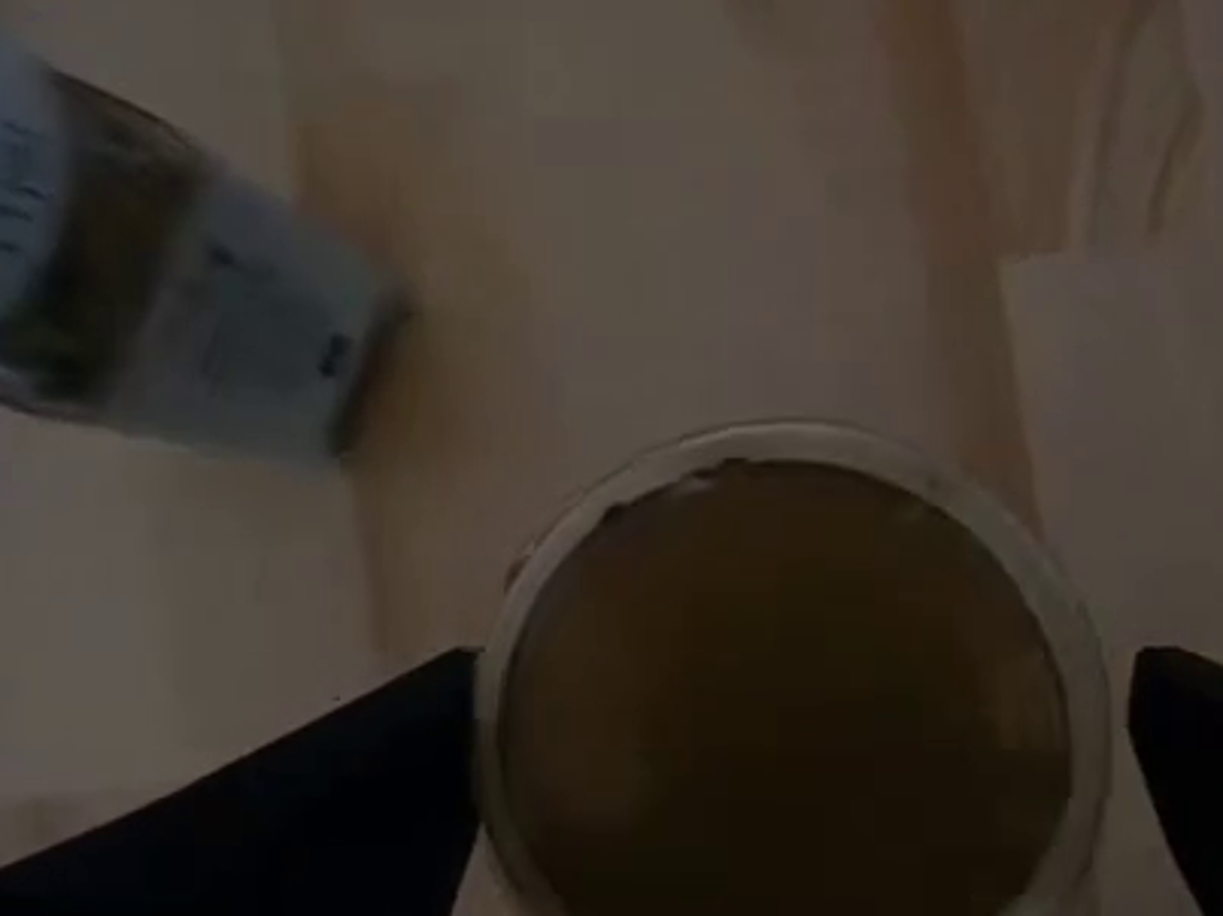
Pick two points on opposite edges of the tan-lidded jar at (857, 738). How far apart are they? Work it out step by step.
Actual span ≈ 5.7 cm
Endpoints: (481, 738), (1106, 738)
Span in the image = 1106 − 481 = 625 px
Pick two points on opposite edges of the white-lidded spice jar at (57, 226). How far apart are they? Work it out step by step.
Actual span ≈ 3.9 cm
Endpoints: (14, 405), (91, 89)
Span in the image = √((91 − 14)² + (405 − 89)²) = 325 px
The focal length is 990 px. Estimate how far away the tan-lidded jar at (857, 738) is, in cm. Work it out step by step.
Depth = focal length × actual span ÷ span in the image = 990 × 5.7 ÷ 625 = 9.0 cm
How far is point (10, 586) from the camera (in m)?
0.20
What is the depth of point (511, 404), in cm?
20.2
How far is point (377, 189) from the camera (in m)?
0.20
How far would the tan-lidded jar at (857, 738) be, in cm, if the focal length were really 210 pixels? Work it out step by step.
Depth = focal length × actual span ÷ span in the image = 210 × 5.7 ÷ 625 = 1.9 cm
